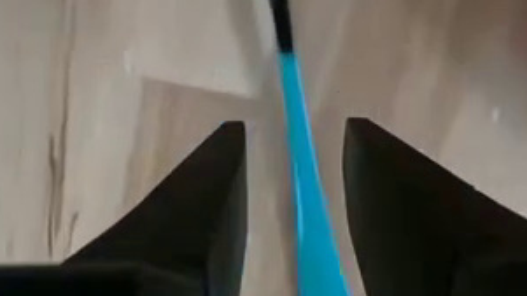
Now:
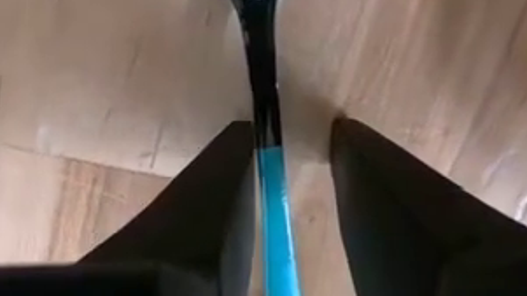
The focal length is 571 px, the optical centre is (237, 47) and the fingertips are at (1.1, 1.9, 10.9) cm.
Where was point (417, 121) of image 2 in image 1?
[403, 39]
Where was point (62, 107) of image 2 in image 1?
[143, 40]
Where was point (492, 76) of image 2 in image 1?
[456, 1]
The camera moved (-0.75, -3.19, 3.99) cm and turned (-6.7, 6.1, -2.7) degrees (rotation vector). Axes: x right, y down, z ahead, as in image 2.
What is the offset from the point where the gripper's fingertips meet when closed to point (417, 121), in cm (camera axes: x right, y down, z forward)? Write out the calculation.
In image 1: (403, 39)
Lens distortion: small
With the camera's turn undone = (403, 39) rotated by (6.7, -6.1, 2.7) degrees = (342, -21)
Parallax in y = -21 - 121 = -142 px
Pixels from centre = -21 - 47 = -68 px
Depth = (focal length * move down - pixels from centre * move ahead) / parallax = (571 * (-3.19) - (-68) * 3.99) / (-142) = (-1821.49 - (-271.32)) / (-142) = -1550.17 / (-142) = 10.9 cm
Right of the camera = (x - centre x) * depth / focal length = (417 - 237) * 10.9 / 571 = 3.4 cm
Down from the camera = (y - centre y) * depth / focal length = (121 - 47) * 10.9 / 571 = 1.4 cm
Offset = (right, down, depth) - fingertips = (3.4, 1.4, 10.9) - (1.1, 1.9, 10.9) = (2.3, -0.5, 0.0) cm
Between the fingers? maybe
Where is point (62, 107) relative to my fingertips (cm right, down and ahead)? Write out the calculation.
In image 1: (143, 40)
Lens distortion: small
With the camera's turn undone = (143, 40) rotated by (6.7, -6.1, 2.7) degrees = (80, -34)
Parallax in y = -34 - 107 = -141 px
Pixels from centre = -34 - 47 = -81 px
Depth = (focal length * move down - pixels from centre * move ahead) / parallax = (571 * (-3.19) - (-81) * 3.99) / (-141) = (-1821.49 - (-323.19)) / (-141) = -1498.3 / (-141) = 10.6 cm
Right of the camera = (x - centre x) * depth / focal length = (62 - 237) * 10.6 / 571 = -3.2 cm
Down from the camera = (y - centre y) * depth / focal length = (107 - 47) * 10.6 / 571 = 1.1 cm
Offset = (right, down, depth) - fingertips = (-3.2, 1.1, 10.6) - (1.1, 1.9, 10.9) = (-4.3, -0.8, -0.3) cm
Between the fingers? maybe
